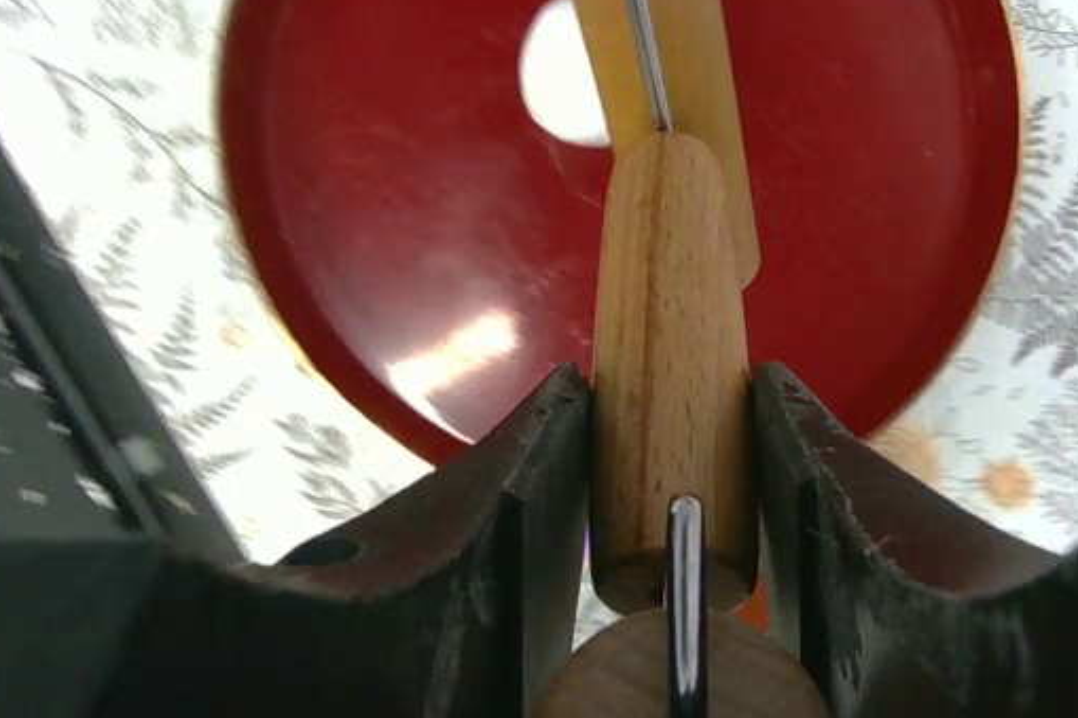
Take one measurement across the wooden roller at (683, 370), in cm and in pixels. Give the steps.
Physical size ≈ 2.3 cm
Edges: (594, 375), (747, 368)
Apparent size = √((747 - 594)² + (375 - 368)²) = 153 px
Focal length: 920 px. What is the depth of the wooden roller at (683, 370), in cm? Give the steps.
Distance from the camera = focal length · physical size / apparent size = 920 · 2.3 / 153 = 13.8 cm
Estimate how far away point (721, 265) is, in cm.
14.9
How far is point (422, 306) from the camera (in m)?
0.35
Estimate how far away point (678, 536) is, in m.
0.10
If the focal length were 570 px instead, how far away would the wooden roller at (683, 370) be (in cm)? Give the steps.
Distance from the camera = focal length · physical size / apparent size = 570 · 2.3 / 153 = 8.6 cm
